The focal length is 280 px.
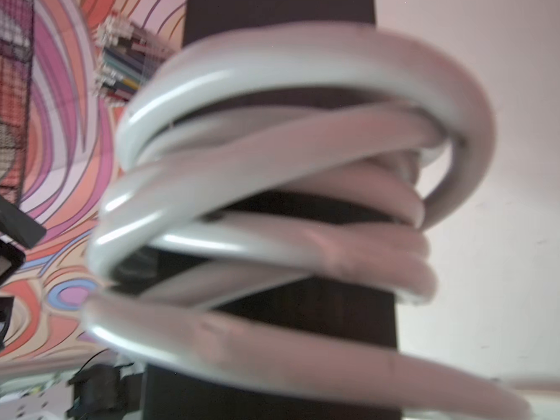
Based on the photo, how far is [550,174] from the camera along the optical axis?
0.162 meters

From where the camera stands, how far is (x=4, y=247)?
0.727 feet

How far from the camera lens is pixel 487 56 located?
0.193 metres

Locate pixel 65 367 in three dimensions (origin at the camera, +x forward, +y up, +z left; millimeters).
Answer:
(718, -407, 594)

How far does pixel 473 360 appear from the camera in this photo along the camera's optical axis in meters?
0.173

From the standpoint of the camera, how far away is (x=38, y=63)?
1.582ft

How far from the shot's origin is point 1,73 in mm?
451

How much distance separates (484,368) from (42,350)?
94.7cm

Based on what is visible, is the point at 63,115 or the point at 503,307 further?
the point at 63,115

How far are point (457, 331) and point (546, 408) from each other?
0.047 meters

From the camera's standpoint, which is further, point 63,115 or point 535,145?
point 63,115

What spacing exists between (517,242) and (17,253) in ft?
1.199

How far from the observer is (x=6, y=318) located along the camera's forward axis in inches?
11.29

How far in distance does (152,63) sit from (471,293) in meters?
0.349

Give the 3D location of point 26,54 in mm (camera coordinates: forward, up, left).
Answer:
(465, 248, 435)

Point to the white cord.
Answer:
(264, 217)

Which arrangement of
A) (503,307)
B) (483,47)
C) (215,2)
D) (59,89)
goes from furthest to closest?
(59,89), (483,47), (503,307), (215,2)

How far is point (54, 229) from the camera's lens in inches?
23.50
